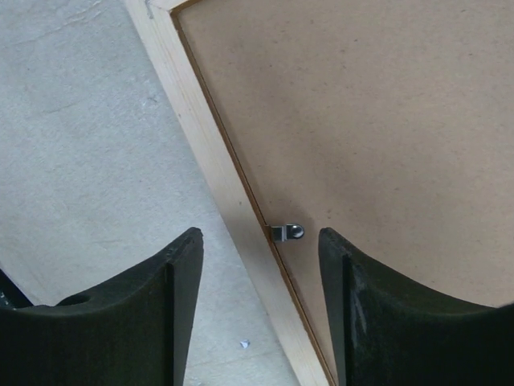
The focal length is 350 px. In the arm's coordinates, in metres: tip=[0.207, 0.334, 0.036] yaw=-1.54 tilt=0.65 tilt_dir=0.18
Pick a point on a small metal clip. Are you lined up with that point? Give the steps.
Small metal clip: at (291, 231)
Spot straight below the gripper: (263, 225)
Error right in the picture ≈ 0.013 m
Error up in the picture ≈ -0.004 m
Picture right, in the arm's axes = (cos(yaw), sin(yaw)) = (cos(-1.54), sin(-1.54)) = (0.031, -1.000)
Picture up, in the arm's axes = (-sin(yaw), cos(yaw)) = (1.000, 0.031)
Move = error right · picture right + error up · picture up = 0.013 · (0.031, -1.000) + (-0.004) · (1.000, 0.031) = (-0.004, -0.013) m
Target = tip + move = (0.207, 0.334) + (-0.004, -0.013) = (0.203, 0.321) m
Distance to move = √((-0.004)² + (-0.013)²) = 0.014 m
Lined up (within 0.02 m)? 0.014 < 0.02, so yes
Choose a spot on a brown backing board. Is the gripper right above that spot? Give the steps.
Brown backing board: at (407, 108)
Spot straight below the gripper: (263, 225)
Error right in the picture ≈ 0.061 m
Error up in the picture ≈ 0.052 m
Picture right, in the arm's axes = (cos(yaw), sin(yaw)) = (cos(-1.54), sin(-1.54)) = (0.031, -1.000)
Picture up, in the arm's axes = (-sin(yaw), cos(yaw)) = (1.000, 0.031)
Move = error right · picture right + error up · picture up = 0.061 · (0.031, -1.000) + 0.052 · (1.000, 0.031) = (0.054, -0.059) m
Target = tip + move = (0.207, 0.334) + (0.054, -0.059) = (0.261, 0.275) m
Distance to move = √(0.054² + (-0.059)²) = 0.080 m
Lined up (within 0.02 m)? 0.080 ≥ 0.02, so no
